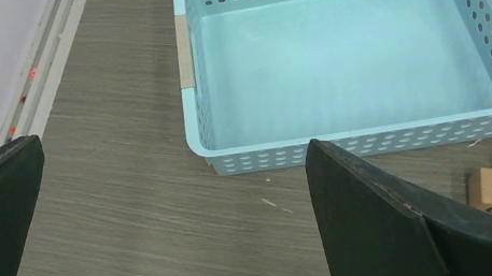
[request] Compute the distance from the fingertips to the blue basket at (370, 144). In centimeters, please. No need to be exact. Spell it out.
[reply] Twenty-nine centimetres.
